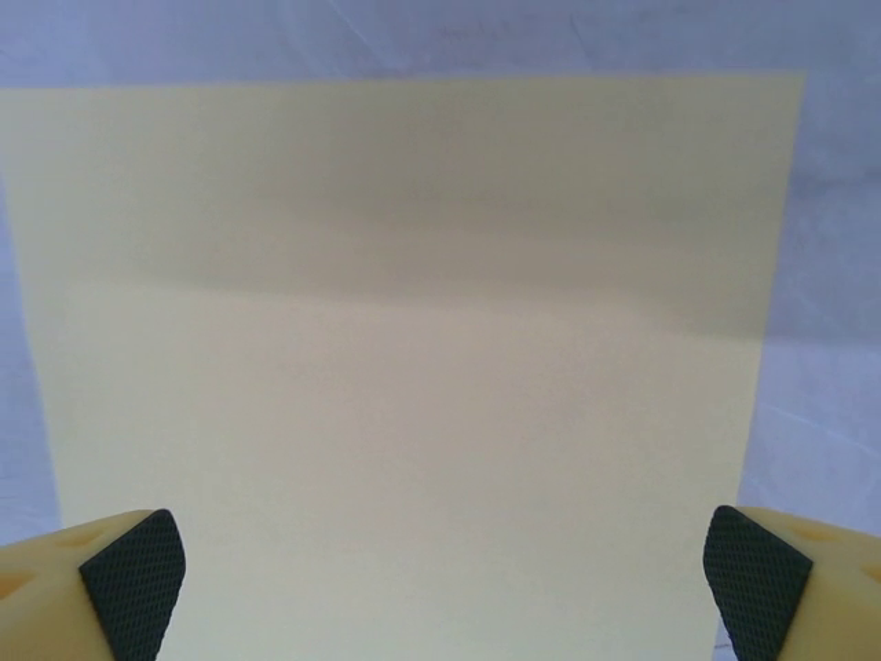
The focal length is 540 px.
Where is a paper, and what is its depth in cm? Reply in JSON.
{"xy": [417, 338], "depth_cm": 13.9}
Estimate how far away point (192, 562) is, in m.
0.165
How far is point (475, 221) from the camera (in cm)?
13.0
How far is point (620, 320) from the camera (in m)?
0.131
